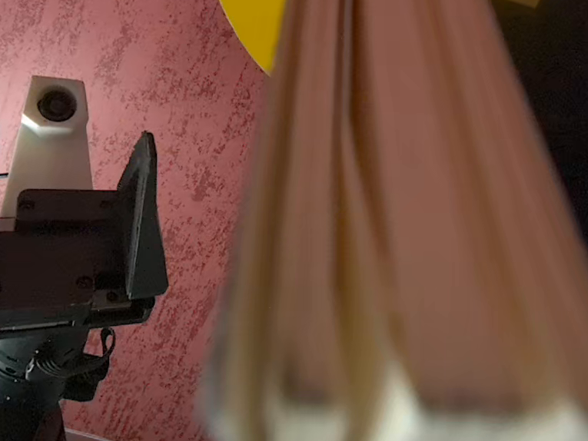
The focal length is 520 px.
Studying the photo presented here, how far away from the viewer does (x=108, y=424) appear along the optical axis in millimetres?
792

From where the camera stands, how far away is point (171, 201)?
0.63 m

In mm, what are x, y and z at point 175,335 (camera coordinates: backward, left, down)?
(-728, 154, 134)

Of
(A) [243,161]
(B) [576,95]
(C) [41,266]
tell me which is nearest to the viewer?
(B) [576,95]

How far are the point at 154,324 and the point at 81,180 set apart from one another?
42.4 cm

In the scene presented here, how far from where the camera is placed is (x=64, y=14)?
518mm

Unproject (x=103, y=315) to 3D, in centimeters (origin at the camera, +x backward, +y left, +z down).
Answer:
(-29.2, 10.0, 4.4)

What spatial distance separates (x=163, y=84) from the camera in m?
0.56

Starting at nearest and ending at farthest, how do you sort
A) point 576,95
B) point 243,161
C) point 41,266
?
point 576,95, point 41,266, point 243,161

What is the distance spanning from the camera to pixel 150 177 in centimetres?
24.9

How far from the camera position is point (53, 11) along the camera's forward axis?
0.52m

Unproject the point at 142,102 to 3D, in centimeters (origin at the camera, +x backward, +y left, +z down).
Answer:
(-56.9, 16.7, -12.5)

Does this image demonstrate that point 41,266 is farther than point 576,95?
Yes

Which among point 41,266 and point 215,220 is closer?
point 41,266

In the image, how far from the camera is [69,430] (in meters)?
0.79

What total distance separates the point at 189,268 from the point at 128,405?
0.23 metres

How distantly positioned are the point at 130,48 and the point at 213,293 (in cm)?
31.0

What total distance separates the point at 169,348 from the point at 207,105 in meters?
0.32

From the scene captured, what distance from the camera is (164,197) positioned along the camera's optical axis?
62.8 centimetres

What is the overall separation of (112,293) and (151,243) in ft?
0.14

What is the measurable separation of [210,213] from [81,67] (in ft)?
0.70

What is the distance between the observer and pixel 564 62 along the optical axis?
0.383 feet
